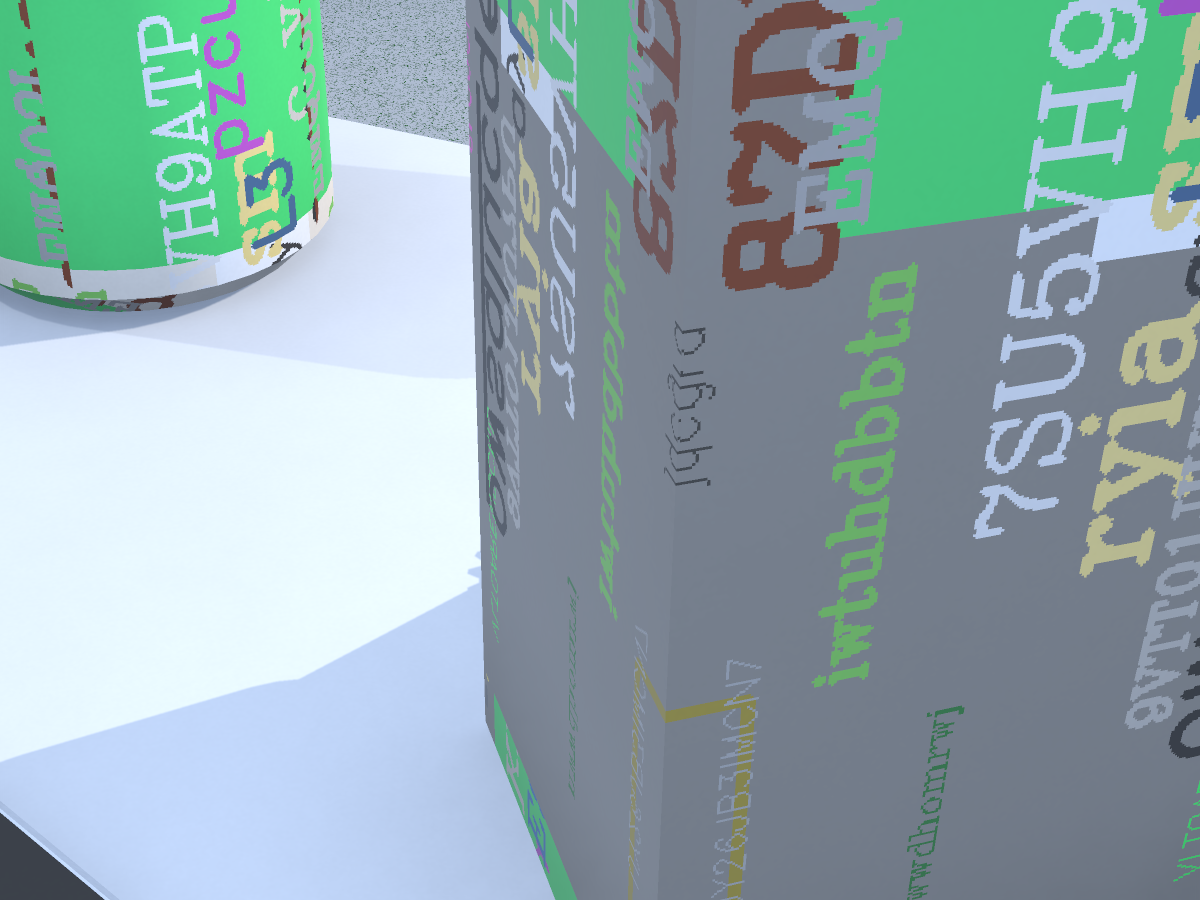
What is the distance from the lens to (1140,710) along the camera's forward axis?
0.643 ft

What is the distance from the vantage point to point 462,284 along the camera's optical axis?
37.1cm

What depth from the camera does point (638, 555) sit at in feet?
0.575

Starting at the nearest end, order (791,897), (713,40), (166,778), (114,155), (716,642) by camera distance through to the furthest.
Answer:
1. (713,40)
2. (716,642)
3. (791,897)
4. (166,778)
5. (114,155)

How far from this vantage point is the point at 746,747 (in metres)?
0.181

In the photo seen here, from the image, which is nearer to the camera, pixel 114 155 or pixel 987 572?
pixel 987 572

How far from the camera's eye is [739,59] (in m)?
0.140

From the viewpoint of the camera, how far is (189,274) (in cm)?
35.3

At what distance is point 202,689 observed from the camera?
0.892ft

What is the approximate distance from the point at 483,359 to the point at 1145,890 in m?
0.098

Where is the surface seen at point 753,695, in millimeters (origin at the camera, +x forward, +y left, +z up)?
(177, -14, -23)

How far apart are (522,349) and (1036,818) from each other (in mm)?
75

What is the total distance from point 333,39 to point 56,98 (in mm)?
2671

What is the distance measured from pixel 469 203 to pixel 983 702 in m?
0.236

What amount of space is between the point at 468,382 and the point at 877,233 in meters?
0.194

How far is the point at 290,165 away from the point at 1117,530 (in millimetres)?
218

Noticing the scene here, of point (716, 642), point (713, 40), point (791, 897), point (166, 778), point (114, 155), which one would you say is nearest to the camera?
point (713, 40)

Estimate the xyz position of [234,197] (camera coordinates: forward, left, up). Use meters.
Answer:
(0.351, 0.068, 0.047)

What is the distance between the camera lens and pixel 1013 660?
0.186 meters

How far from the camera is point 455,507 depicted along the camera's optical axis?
31.0 cm

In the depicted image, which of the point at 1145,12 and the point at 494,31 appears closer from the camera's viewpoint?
the point at 1145,12

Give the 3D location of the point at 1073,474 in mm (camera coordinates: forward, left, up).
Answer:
(174, -44, -2)

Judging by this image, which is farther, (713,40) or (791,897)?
(791,897)
